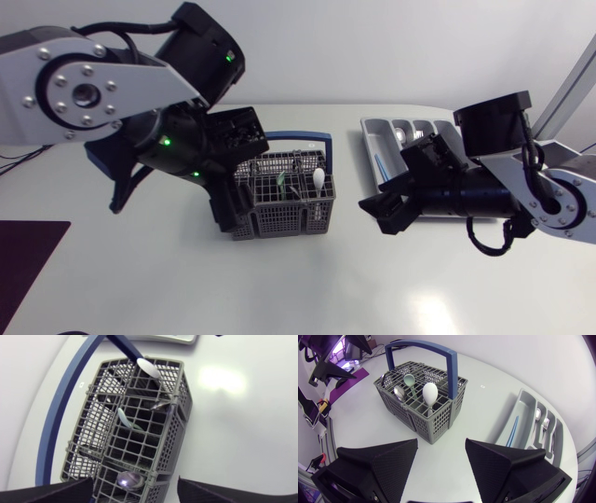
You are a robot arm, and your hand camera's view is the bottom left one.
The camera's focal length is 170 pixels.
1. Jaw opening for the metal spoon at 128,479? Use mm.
23 millimeters
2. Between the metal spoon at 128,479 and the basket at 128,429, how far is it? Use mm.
66 millimeters
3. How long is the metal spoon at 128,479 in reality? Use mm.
32 millimeters
